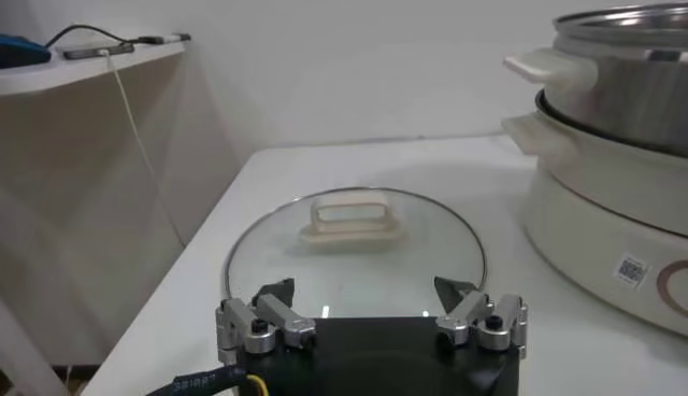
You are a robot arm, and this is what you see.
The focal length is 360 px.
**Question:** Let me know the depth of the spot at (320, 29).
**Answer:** The spot at (320, 29) sits about 60.8 centimetres away.

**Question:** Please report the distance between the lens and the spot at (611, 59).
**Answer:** It's about 24.0 centimetres away.

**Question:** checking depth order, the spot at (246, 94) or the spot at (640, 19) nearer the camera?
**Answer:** The spot at (640, 19), by the look of it.

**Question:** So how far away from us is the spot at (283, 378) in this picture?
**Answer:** Maybe 13.1 centimetres.

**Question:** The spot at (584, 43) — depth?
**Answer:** 26.1 centimetres, roughly.

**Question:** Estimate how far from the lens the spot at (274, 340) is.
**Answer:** 15.1 centimetres, roughly.

